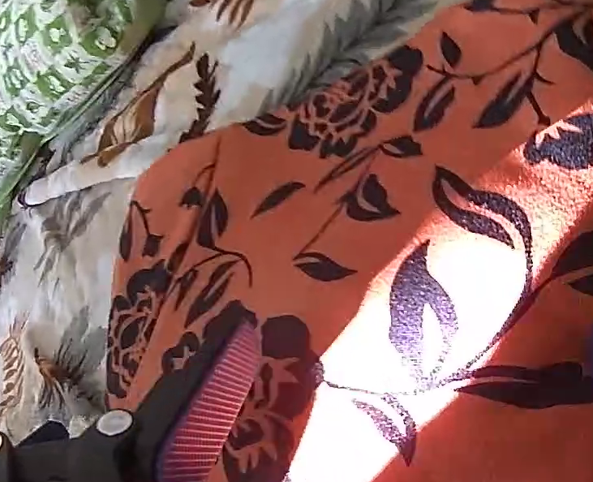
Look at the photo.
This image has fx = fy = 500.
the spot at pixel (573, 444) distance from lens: 9.5 cm
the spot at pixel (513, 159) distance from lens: 13.3 cm
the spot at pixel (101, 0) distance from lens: 47.5 cm
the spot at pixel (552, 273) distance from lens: 11.4 cm
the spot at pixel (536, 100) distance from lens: 13.6 cm
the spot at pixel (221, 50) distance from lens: 38.7 cm
